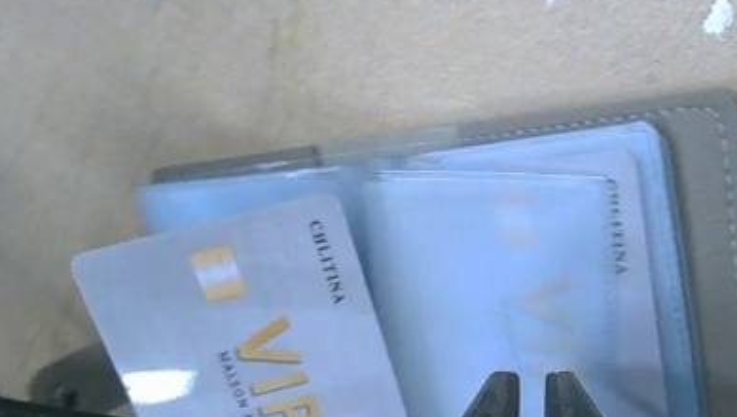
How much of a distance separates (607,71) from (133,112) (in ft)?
0.469

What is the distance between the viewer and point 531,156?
156mm

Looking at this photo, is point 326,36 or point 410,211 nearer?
point 410,211

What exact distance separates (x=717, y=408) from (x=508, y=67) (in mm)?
79

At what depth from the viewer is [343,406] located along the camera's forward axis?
18.3cm

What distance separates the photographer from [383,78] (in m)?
0.189

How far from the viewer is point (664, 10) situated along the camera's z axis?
0.145 meters

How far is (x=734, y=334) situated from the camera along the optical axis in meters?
0.140

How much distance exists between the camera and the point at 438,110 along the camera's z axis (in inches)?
7.13

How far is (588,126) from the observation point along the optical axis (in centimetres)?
15.1

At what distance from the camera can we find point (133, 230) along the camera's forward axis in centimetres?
25.9

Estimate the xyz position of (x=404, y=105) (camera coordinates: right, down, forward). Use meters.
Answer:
(0.009, -0.022, 0.187)

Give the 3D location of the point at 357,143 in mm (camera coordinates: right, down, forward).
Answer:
(-2, -15, 197)

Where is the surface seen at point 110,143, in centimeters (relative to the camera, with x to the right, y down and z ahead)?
(-7.1, -1.8, 25.8)

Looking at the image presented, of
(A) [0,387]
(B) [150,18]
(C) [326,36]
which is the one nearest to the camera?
(C) [326,36]

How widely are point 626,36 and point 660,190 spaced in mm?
31

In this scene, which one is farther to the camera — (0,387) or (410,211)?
(0,387)

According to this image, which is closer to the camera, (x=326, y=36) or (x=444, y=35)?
(x=444, y=35)

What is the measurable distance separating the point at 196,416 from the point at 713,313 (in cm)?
11.0

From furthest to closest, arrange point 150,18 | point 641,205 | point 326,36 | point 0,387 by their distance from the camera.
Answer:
point 0,387
point 150,18
point 326,36
point 641,205

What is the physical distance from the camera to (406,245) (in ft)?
0.579

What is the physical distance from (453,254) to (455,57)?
0.041m

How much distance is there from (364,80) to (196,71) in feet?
0.183
